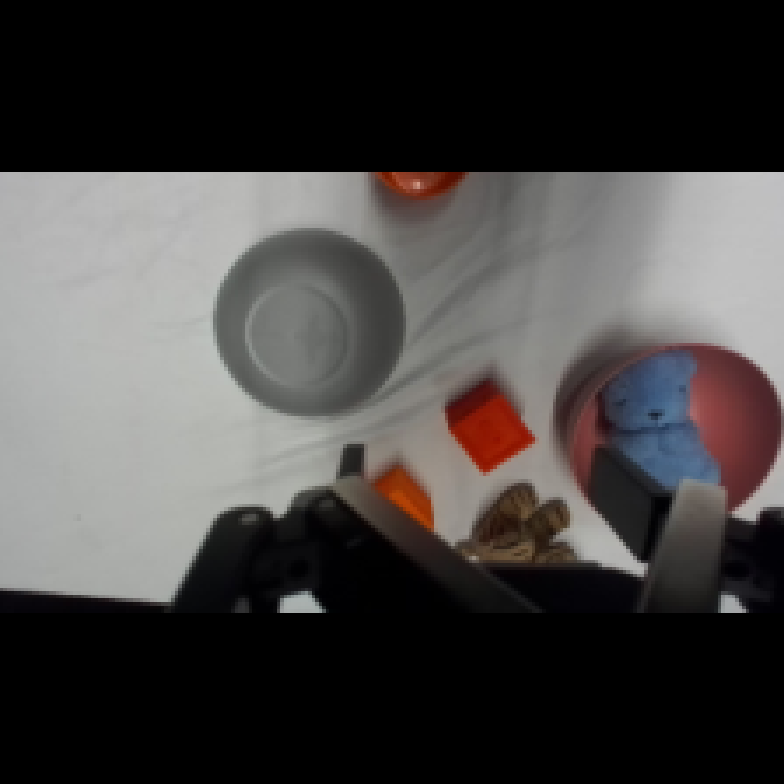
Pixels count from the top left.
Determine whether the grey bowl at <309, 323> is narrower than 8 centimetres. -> nope
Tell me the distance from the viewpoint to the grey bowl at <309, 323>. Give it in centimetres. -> ~34.3 centimetres
